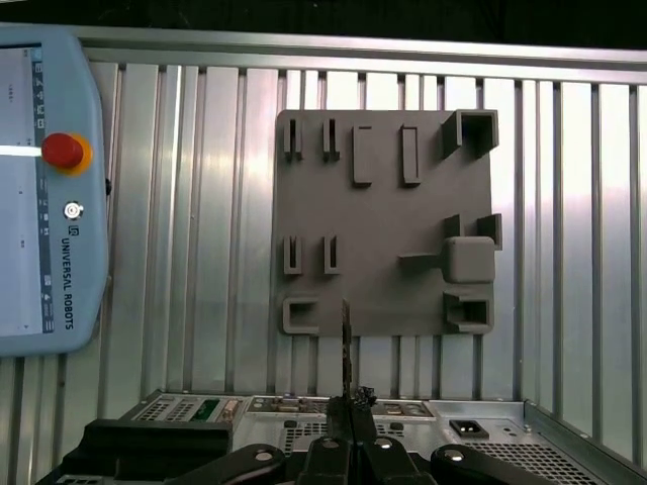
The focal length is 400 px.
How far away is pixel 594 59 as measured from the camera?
40.2 centimetres

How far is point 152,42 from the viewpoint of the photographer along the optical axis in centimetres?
39.0

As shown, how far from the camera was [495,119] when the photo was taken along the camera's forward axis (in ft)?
1.157

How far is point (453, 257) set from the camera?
0.800 feet

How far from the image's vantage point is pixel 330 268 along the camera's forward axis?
0.356m

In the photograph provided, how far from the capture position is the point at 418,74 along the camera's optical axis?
0.400 metres

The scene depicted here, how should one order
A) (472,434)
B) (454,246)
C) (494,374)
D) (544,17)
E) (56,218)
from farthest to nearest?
(544,17) > (494,374) > (56,218) > (472,434) > (454,246)

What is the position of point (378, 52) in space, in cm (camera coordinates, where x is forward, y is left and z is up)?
(39.7, -5.5, 19.5)

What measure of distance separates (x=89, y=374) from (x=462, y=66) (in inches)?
18.57

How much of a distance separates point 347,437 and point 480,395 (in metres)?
0.304

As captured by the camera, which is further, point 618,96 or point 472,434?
point 618,96

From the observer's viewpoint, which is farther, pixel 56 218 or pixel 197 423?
pixel 56 218

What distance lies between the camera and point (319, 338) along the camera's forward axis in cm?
38.0

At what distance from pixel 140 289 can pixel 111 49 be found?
0.784 feet

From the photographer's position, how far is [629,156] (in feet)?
1.310

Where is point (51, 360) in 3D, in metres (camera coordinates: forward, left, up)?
(0.373, 0.257, -0.107)

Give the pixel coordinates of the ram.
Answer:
(346, 340)

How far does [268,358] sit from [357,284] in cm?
11.0
